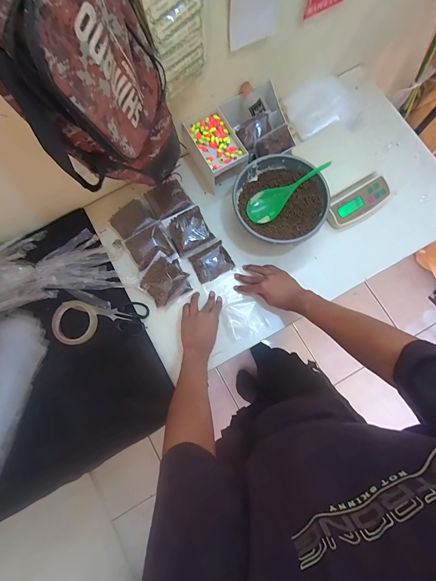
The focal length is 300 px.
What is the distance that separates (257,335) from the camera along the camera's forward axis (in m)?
0.649

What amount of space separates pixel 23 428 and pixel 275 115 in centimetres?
88.8

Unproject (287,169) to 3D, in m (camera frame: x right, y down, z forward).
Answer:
(0.155, -0.268, 0.654)

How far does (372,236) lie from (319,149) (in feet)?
0.827

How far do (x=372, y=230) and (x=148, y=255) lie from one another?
52.2 cm

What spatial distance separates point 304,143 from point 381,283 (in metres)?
0.965

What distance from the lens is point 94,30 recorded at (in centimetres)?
29.9

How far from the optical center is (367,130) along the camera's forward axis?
72.3 cm

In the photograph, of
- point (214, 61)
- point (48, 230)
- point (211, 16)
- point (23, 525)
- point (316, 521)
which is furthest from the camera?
point (23, 525)

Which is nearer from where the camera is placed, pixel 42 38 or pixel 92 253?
pixel 42 38

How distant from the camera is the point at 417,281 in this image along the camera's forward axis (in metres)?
1.351

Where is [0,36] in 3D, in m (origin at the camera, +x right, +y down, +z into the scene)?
(-0.190, -0.222, 0.258)

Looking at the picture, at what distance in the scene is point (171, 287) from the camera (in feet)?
2.134

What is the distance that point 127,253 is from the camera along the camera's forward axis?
0.702 meters

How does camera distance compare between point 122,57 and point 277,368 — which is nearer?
point 122,57

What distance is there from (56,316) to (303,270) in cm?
57.9

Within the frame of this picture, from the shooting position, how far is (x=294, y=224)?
657 millimetres

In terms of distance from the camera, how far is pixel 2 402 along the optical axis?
63.0 centimetres

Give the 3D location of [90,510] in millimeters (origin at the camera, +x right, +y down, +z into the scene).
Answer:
(-468, 811, 1086)

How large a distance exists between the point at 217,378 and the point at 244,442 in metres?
0.794

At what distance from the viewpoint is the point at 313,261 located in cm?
69.7

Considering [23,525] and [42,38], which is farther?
[23,525]

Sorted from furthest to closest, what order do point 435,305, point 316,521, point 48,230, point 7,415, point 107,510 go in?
1. point 435,305
2. point 107,510
3. point 48,230
4. point 7,415
5. point 316,521
